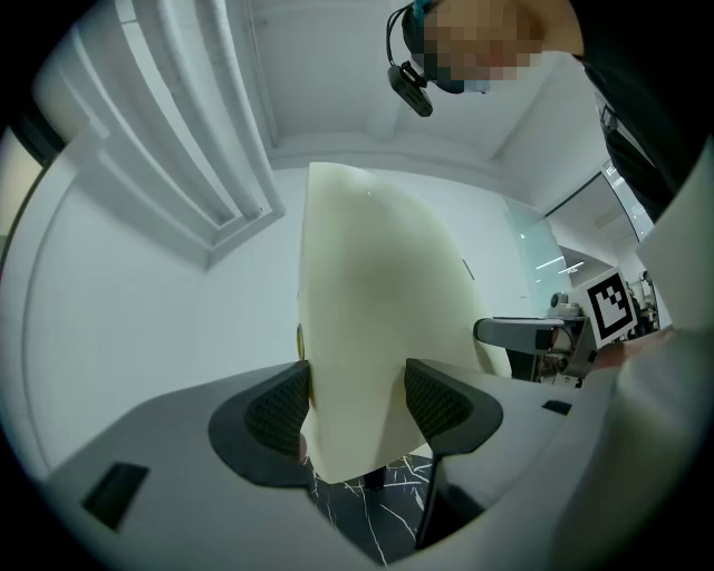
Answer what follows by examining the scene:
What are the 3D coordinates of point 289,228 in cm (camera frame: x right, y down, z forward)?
(-41.6, -35.7, 98.7)

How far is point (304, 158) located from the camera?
4.335ft

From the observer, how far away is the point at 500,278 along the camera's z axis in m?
0.921

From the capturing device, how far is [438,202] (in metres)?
1.081

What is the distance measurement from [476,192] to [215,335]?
216.8 cm

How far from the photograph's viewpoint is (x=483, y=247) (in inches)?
38.76

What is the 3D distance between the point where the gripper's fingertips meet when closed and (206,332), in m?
1.127

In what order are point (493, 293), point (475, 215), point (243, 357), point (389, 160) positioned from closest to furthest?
point (243, 357)
point (493, 293)
point (475, 215)
point (389, 160)

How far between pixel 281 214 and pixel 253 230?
0.211 meters

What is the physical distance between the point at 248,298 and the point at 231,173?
69.0 cm

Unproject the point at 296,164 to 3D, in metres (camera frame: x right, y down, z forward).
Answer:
(-0.540, -1.092, 1.290)

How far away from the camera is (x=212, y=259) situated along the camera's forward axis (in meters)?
0.914

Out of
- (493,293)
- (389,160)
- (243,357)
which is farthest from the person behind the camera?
(389,160)

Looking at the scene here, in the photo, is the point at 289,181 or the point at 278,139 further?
the point at 278,139

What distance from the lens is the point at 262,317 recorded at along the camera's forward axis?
83.1cm

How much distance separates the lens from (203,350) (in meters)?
0.744

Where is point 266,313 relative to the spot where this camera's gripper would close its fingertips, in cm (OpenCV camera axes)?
(-49.0, 10.3, 72.8)

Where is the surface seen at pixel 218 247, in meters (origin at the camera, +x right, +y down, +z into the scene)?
(-0.930, -0.257, 0.941)

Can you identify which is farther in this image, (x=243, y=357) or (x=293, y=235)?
(x=293, y=235)

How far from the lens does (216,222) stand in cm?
95.0

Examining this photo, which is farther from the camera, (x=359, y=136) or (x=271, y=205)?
(x=359, y=136)

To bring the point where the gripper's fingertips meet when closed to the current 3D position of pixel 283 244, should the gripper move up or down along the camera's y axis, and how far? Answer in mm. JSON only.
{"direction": "up", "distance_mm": 295}

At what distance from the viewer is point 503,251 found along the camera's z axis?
987mm

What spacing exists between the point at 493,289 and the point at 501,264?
8.84 inches

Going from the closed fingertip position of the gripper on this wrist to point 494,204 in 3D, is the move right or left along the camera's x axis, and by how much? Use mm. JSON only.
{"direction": "right", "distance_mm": 1193}

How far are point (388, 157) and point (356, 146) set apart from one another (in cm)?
34.8

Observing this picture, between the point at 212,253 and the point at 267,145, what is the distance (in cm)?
121.7
